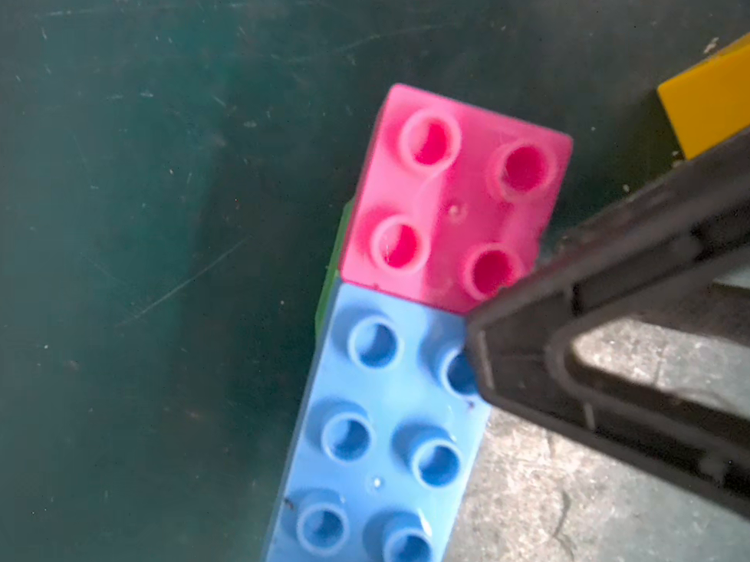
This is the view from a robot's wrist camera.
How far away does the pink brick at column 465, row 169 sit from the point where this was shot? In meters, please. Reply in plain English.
The estimated depth of the pink brick at column 465, row 169 from the camera is 0.092 meters.
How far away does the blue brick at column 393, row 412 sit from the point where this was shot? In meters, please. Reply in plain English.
The estimated depth of the blue brick at column 393, row 412 from the camera is 0.096 meters.
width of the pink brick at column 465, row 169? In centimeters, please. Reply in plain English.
The breadth of the pink brick at column 465, row 169 is about 3.3 centimeters.
